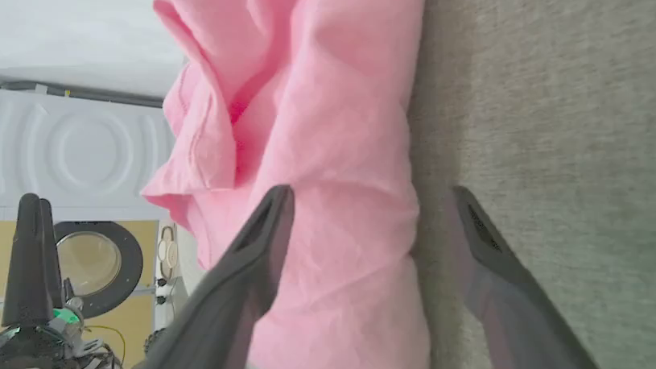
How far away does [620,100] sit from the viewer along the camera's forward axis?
0.276 ft

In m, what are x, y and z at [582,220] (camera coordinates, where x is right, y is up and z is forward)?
(0.063, -0.009, 0.094)

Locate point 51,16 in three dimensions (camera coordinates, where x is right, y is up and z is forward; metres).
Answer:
(-0.634, 0.385, 0.928)

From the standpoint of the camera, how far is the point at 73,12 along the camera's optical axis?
911mm

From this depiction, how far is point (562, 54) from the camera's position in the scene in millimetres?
95

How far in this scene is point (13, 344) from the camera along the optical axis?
26.6cm

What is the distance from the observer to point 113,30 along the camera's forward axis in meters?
1.01

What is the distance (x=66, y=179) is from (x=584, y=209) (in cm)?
155.1

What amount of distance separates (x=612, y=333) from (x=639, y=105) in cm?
5.4

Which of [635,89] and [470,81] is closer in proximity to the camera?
[635,89]

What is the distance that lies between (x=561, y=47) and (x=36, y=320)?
323 mm

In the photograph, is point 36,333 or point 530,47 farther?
point 36,333

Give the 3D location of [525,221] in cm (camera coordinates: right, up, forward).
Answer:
(5.5, -1.0, 10.8)

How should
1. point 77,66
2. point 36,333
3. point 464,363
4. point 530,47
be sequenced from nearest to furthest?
1. point 530,47
2. point 464,363
3. point 36,333
4. point 77,66

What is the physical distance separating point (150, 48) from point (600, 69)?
4.063ft

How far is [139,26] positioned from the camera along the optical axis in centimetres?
98.4

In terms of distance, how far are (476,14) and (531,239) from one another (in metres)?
0.07

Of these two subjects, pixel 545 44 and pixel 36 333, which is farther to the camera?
pixel 36 333

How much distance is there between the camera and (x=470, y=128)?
123mm

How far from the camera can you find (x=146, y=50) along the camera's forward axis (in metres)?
1.15

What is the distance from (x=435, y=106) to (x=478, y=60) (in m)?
0.02

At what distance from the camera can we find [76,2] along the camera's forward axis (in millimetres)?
865

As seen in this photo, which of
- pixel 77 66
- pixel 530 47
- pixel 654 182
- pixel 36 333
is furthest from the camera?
pixel 77 66
